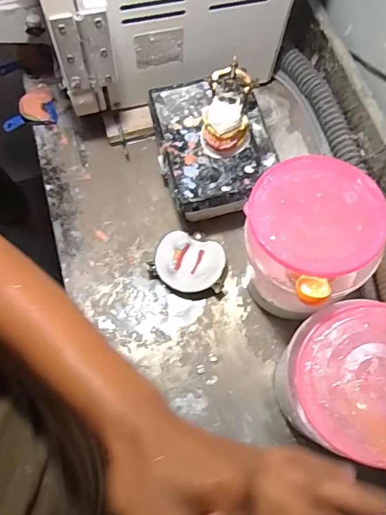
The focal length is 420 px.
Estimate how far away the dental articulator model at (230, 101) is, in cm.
60.1
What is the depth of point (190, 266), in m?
0.618
